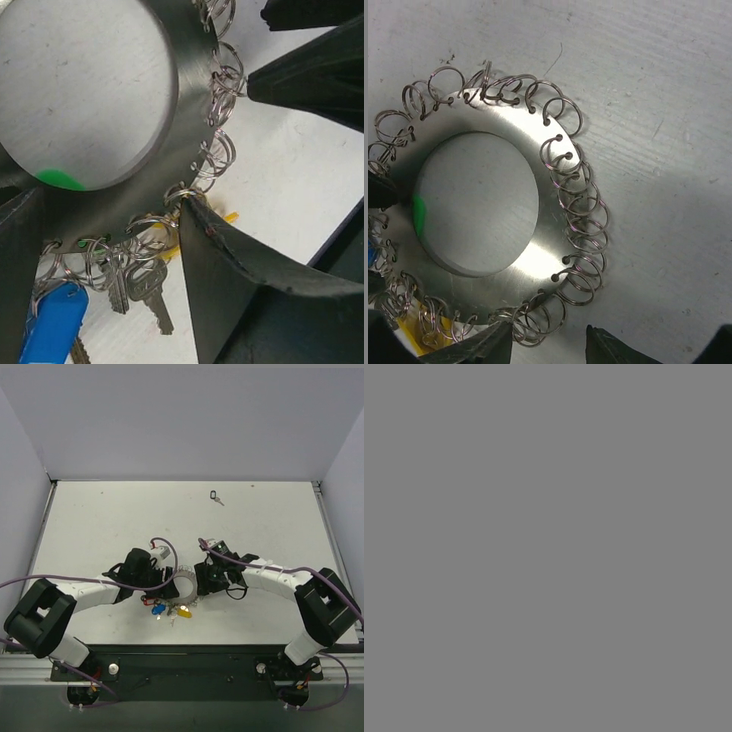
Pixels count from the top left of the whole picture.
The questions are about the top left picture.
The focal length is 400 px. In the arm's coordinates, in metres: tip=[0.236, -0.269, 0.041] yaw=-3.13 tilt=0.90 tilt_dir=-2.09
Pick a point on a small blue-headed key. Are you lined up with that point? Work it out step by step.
Small blue-headed key: pixel (51, 337)
Spot straight below the gripper: (81, 187)
Gap right in the picture ≈ -0.016 m
Gap up in the picture ≈ -0.064 m
Picture right, in the arm's axes = (cos(yaw), sin(yaw)) = (cos(-3.13), sin(-3.13)) = (-1.000, -0.012)
Picture up, in the arm's axes = (-sin(yaw), cos(yaw)) = (0.012, -1.000)
Move = gap right × picture right + gap up × picture up = -0.016 × (-1.000, -0.012) + (-0.064) × (0.012, -1.000) = (0.015, 0.064) m
Target = tip + move = (0.236, -0.269) + (0.015, 0.064) = (0.251, -0.205) m
Distance to move = √(0.015² + 0.064²) = 0.066 m
Lined up (within 0.02 m)? 0.066 ≥ 0.02, so no
